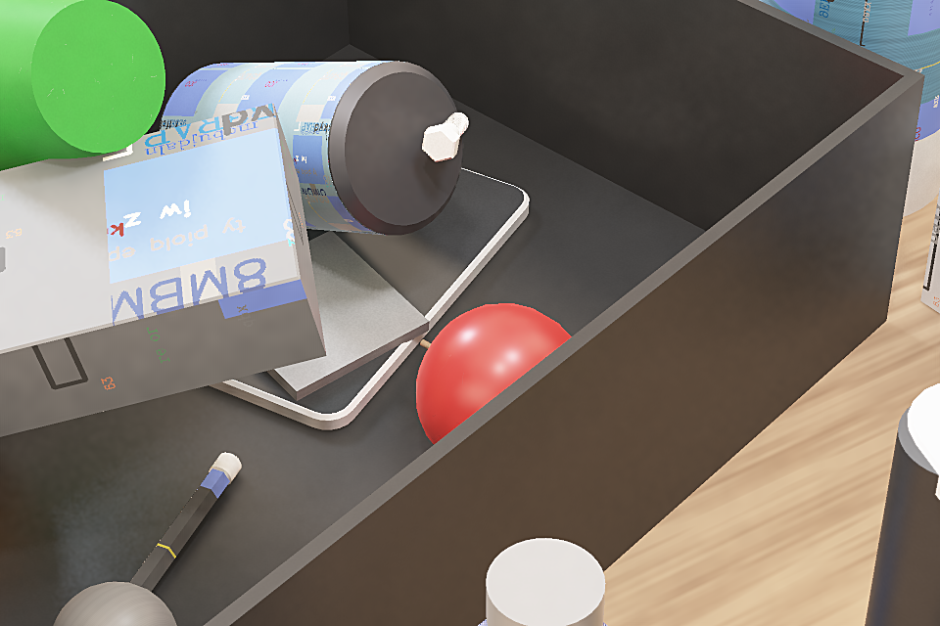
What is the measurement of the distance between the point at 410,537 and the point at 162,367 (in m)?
0.106

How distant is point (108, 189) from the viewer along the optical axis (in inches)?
29.09

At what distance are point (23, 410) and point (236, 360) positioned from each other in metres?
0.071

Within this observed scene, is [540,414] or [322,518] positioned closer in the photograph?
[540,414]

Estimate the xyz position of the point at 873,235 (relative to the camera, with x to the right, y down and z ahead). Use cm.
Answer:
(15.3, -2.9, 83.0)

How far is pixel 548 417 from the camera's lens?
2.283 ft

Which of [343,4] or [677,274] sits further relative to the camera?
[343,4]

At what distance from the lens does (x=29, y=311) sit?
2.307ft

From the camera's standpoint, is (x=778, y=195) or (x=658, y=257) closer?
(x=778, y=195)

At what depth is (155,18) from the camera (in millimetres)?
914

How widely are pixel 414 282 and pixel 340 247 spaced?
0.033m

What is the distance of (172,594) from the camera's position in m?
0.770

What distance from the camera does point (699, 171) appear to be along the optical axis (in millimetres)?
902

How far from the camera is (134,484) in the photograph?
81.1 centimetres

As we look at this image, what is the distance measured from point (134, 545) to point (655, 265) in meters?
0.249

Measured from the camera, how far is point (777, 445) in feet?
2.714

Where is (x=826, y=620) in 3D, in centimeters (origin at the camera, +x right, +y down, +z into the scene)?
(12.4, 10.7, 76.3)
